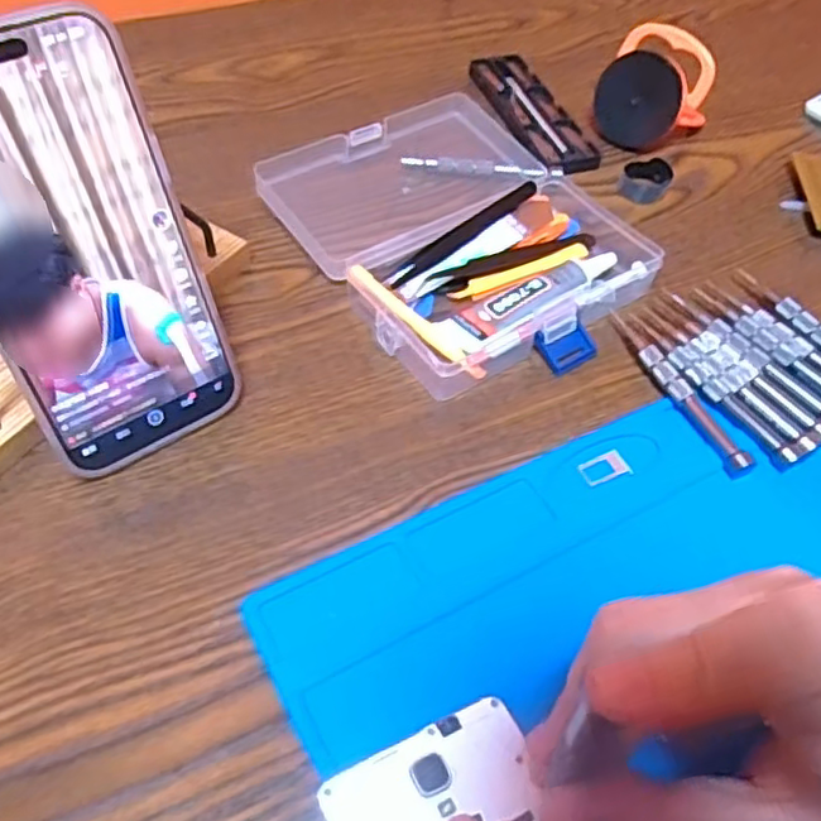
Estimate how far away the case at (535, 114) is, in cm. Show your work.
Edges: (484, 57), (581, 173)
Physical span across the line of sight ≈ 9.9 cm
Apparent span = sqrt((581 - 484)^2 + (173 - 57)^2) = 151 px
Focal length ≈ 790 px
Depth = focal length * physical span / apparent span = 790 * 9.9 / 151 = 51.8 cm
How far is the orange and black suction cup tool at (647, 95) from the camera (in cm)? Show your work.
Edges: (648, 22), (648, 151)
Physical span across the line of sight ≈ 8.1 cm
Apparent span = 151 - 22 = 129 px
Depth = focal length * physical span / apparent span = 790 * 8.1 / 129 = 49.6 cm
